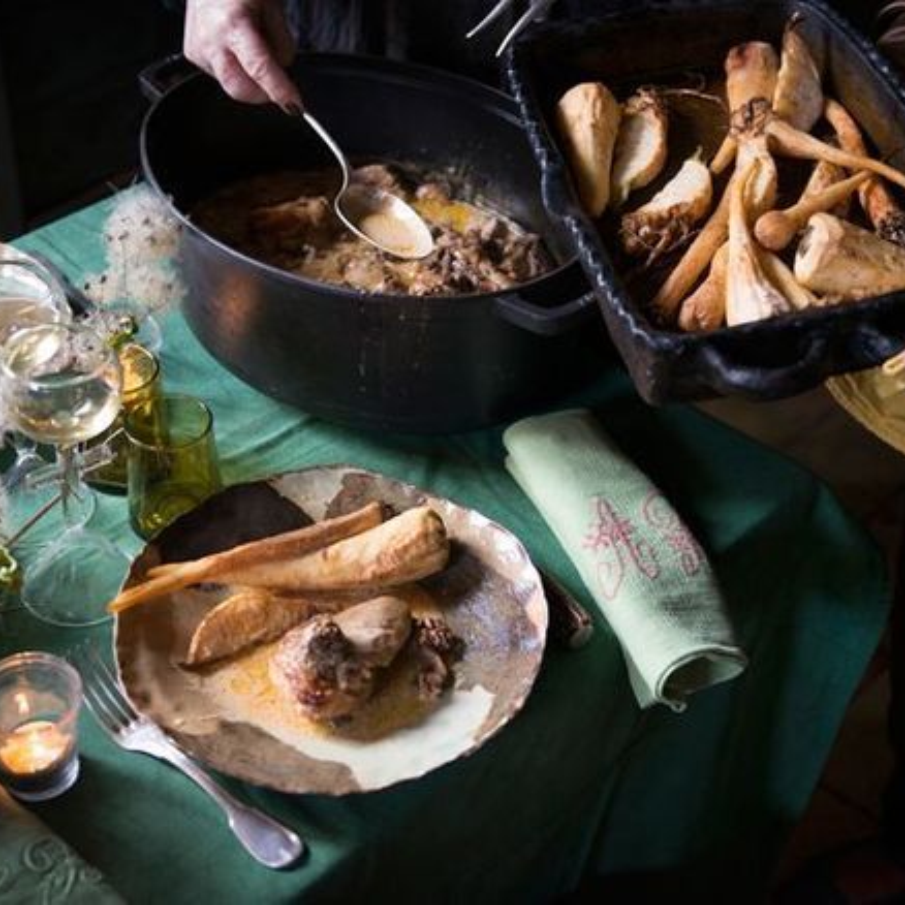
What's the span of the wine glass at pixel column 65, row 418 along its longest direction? 19 cm
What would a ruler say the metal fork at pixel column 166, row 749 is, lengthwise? 17 cm
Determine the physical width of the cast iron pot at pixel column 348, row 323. 26 cm
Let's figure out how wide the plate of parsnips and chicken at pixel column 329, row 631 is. 26 cm
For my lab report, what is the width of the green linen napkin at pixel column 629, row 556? 7 cm
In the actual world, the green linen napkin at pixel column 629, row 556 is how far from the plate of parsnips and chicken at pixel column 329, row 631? 22 cm
